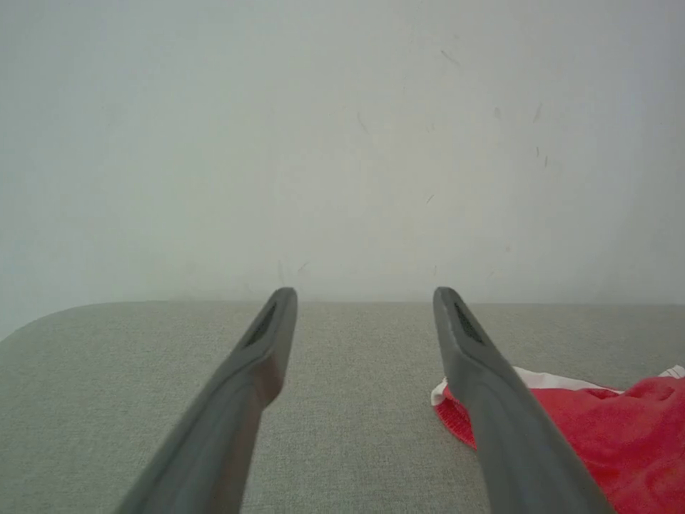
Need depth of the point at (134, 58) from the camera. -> Around 458 mm
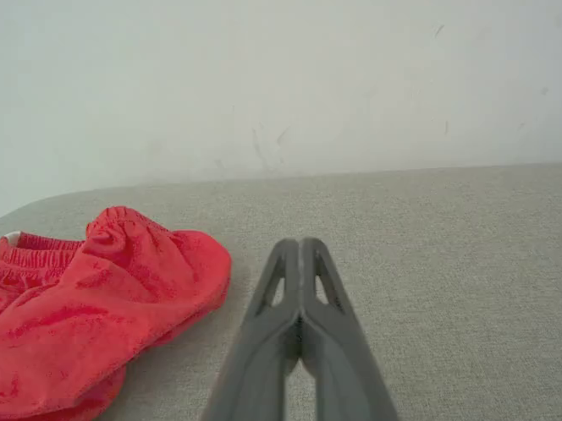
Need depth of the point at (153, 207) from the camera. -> Around 430 mm
